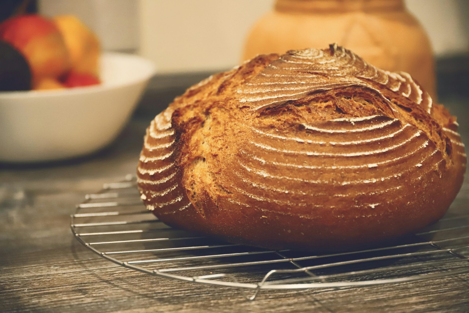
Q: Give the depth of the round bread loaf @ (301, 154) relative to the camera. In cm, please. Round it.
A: 53 centimeters, roughly.
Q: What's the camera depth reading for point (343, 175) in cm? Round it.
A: I'd estimate 53 centimeters.
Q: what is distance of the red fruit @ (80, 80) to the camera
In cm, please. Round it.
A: 80 centimeters, roughly.
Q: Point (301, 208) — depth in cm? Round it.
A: 53 centimeters, roughly.
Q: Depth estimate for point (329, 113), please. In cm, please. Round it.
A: I'd say 55 centimeters.
